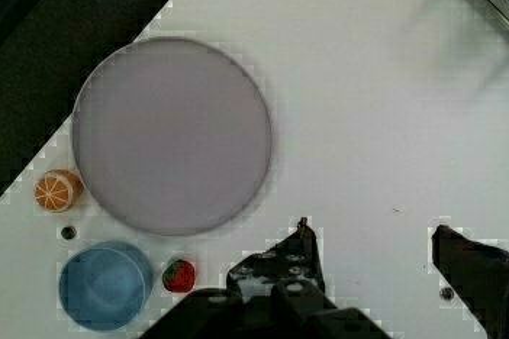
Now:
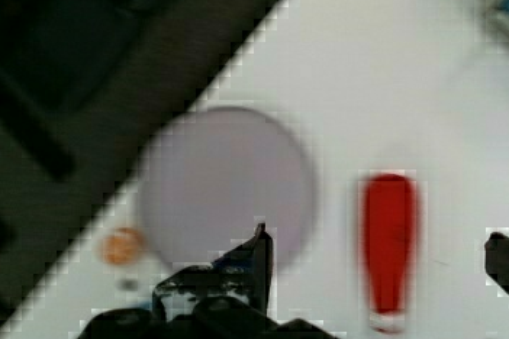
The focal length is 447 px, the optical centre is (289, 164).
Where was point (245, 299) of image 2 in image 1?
on the gripper
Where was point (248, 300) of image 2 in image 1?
on the gripper
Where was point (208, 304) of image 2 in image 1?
on the gripper
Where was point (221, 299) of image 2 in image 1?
on the gripper
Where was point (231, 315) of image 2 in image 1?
on the gripper
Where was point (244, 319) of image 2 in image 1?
on the gripper
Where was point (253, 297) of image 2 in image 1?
on the gripper
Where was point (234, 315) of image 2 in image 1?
on the gripper
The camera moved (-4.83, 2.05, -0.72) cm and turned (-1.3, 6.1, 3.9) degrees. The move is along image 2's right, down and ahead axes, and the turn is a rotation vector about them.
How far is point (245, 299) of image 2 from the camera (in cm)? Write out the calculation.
Same point in image 1: it moves with the camera, so can't triangulate
Estimated depth ≈ 11.0 cm
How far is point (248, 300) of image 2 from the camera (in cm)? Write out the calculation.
Same point in image 1: it moves with the camera, so can't triangulate
Estimated depth ≈ 11.1 cm
